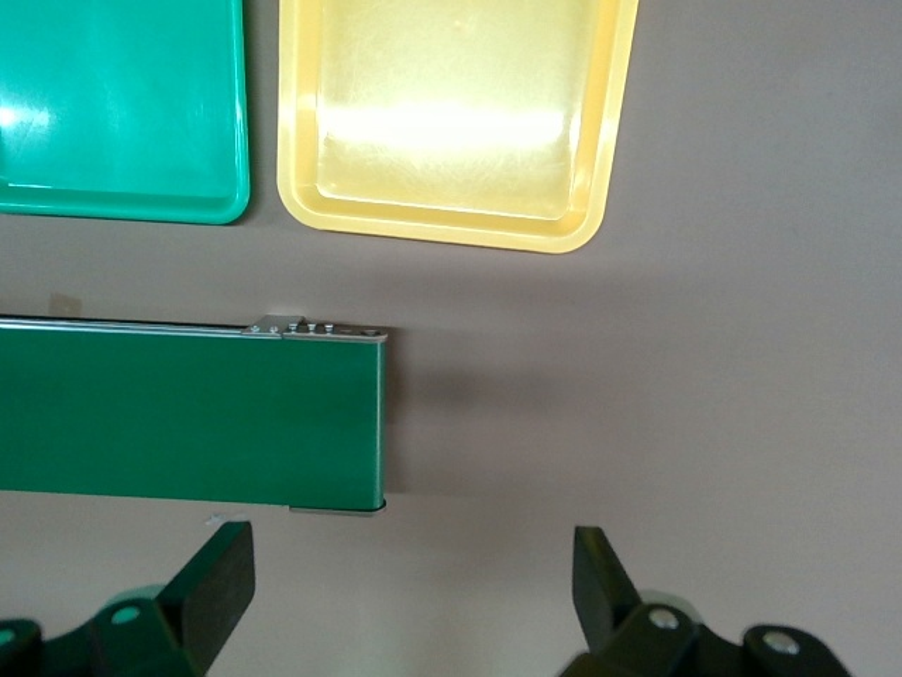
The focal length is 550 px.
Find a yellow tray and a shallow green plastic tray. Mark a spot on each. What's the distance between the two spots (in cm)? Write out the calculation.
Yellow tray: at (446, 120), depth ≈ 44.9 cm
Shallow green plastic tray: at (123, 119), depth ≈ 45.4 cm
Offset in the image plane ≈ 27.2 cm
Depth offset = 45.4 - 44.9 = 0.5 cm
Total distance = sqrt(offset in the image plane^2 + depth offset^2) = sqrt(27.2^2 + 0.5^2) = 27.2 cm
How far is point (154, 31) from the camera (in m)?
0.436
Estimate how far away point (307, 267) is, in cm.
48.6
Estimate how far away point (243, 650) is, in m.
0.604
